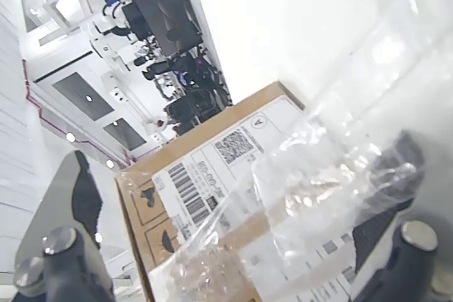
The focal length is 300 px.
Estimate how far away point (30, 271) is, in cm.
7.6
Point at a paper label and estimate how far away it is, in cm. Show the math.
Position in the image: (190, 188)
Edges: (166, 211), (274, 99)
Apparent size = √((274 - 166)² + (211 - 99)²) = 156 px
Real size ≈ 11.7 cm
Distance from the camera = focal length · real size / apparent size = 300 · 11.7 / 156 = 22.5 cm
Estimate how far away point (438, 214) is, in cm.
7.6
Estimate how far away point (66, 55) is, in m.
5.621
